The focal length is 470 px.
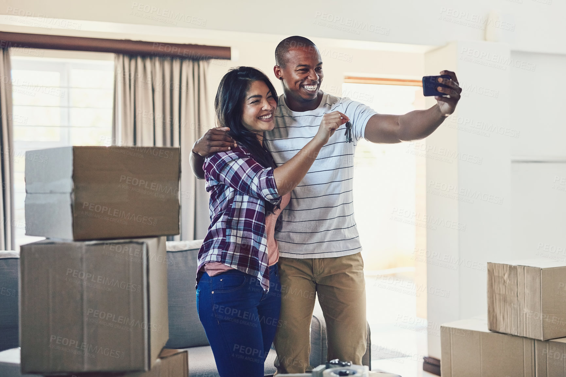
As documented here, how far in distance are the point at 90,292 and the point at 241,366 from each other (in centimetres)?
49

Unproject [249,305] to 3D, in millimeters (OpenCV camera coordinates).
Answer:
(-95, 330, 1335)

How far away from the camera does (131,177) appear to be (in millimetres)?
1071

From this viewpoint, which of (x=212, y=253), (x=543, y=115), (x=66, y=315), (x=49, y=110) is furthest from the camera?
(x=49, y=110)

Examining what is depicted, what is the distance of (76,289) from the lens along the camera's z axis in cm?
101

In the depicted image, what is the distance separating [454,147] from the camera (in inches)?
105

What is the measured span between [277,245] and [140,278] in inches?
23.5

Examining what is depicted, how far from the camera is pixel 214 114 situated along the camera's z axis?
11.8 feet

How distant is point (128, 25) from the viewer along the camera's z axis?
224 cm

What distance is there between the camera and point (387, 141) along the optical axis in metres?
1.56

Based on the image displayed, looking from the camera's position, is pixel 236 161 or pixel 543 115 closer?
pixel 236 161

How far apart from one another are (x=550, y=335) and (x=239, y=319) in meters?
1.02

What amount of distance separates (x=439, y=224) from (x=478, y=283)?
0.40 metres

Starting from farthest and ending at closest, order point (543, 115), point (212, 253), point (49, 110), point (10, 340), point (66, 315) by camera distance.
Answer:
point (49, 110), point (543, 115), point (10, 340), point (212, 253), point (66, 315)

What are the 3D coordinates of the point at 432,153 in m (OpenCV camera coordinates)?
(0.88, -0.20, 2.79)

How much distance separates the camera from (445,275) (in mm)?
2738

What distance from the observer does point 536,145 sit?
2.98 metres

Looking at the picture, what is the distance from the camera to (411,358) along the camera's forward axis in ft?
10.2

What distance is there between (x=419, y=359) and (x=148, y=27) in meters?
2.54

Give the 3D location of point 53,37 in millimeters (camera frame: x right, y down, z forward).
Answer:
(-1520, -1003, 3150)

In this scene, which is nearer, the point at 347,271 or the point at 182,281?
the point at 347,271

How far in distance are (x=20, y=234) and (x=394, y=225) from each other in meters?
3.87

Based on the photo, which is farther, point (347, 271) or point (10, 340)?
point (10, 340)
